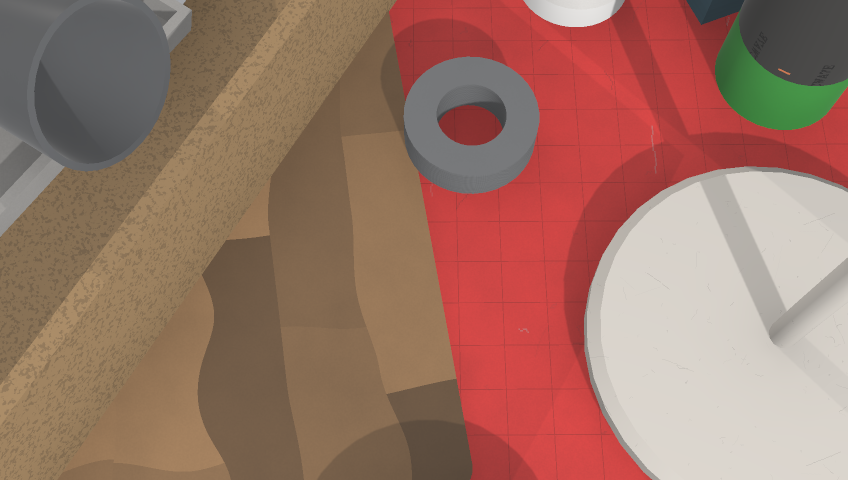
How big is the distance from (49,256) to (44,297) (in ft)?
0.06

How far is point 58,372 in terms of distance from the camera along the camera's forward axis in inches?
14.20

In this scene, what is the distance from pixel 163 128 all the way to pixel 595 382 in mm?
232

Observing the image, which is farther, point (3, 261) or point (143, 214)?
point (3, 261)

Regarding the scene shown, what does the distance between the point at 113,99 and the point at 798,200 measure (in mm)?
298

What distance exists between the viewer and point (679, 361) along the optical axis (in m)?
0.41

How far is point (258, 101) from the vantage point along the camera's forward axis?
0.41 m

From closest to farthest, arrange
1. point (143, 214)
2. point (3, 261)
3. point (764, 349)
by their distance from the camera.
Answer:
point (143, 214)
point (764, 349)
point (3, 261)

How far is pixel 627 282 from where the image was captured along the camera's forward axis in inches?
16.61

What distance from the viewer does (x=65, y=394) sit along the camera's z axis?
374mm

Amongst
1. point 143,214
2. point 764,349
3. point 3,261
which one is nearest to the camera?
point 143,214

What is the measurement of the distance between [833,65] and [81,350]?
0.33 metres

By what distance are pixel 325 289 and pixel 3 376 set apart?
0.464ft

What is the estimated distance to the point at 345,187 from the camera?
456 millimetres

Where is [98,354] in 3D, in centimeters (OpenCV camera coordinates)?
(-12.7, 4.5, 38.4)

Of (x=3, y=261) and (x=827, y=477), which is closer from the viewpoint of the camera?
(x=827, y=477)

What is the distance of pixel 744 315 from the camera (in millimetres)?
416

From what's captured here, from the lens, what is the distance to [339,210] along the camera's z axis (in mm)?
452

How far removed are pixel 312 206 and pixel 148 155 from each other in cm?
8.2

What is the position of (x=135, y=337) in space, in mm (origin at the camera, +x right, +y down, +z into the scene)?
(-119, 40, 407)

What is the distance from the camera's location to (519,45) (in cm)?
48.9

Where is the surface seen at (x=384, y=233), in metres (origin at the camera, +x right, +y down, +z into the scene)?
(-0.018, -0.003, 0.447)
